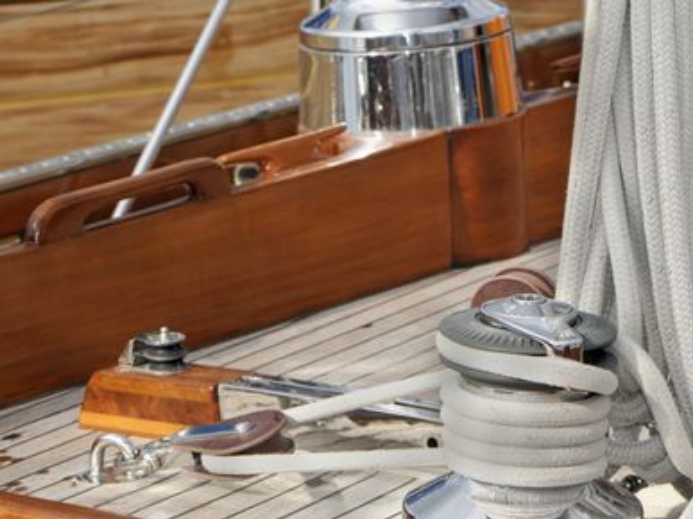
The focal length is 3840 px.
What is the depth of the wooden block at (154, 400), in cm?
352.1
